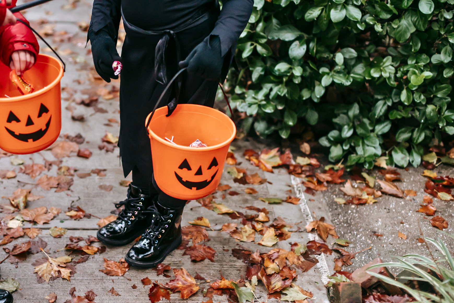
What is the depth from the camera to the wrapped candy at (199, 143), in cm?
199.4
